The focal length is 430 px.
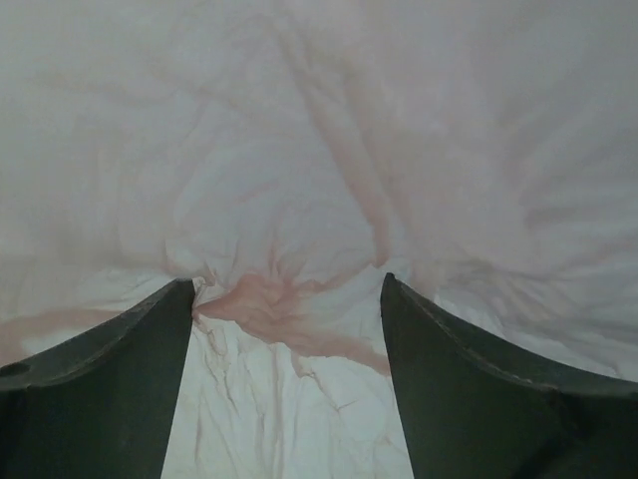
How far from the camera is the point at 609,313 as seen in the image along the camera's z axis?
282 millimetres

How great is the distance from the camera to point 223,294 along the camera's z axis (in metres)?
0.29

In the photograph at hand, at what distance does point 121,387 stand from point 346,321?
0.22 metres

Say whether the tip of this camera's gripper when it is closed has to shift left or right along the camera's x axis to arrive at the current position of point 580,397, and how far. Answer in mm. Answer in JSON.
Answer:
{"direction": "right", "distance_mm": 42}

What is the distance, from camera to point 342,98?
259mm

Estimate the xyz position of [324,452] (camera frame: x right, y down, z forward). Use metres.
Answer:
(0.004, 0.161, 0.325)

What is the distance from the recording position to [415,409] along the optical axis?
0.11 meters

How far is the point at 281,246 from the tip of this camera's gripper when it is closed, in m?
0.14

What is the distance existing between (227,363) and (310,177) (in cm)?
14.9

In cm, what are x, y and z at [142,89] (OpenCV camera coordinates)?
(-11.2, -9.5, 26.4)

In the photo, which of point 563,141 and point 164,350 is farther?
point 563,141

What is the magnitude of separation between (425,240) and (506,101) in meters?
0.09

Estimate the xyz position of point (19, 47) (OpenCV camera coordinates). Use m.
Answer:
(-0.192, -0.123, 0.261)

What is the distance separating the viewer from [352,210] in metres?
0.28

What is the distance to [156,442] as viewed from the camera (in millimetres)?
105

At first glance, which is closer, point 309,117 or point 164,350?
point 164,350

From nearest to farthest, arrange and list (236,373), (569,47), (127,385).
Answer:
(127,385) < (569,47) < (236,373)

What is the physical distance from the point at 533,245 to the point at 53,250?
0.33 m

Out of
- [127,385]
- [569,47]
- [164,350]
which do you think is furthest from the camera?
[569,47]

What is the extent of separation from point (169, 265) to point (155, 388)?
20.1 centimetres

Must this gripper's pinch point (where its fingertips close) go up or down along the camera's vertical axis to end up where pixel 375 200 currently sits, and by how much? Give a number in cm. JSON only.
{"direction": "up", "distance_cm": 4.2}

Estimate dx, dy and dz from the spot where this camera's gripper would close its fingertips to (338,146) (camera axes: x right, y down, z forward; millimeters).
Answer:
(23, -74, 118)

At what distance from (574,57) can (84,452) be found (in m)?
0.29

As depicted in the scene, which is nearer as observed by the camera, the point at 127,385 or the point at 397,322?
the point at 127,385

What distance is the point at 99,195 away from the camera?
0.933 ft

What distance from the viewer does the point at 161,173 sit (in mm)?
278

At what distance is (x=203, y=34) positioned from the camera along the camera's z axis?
0.25 metres
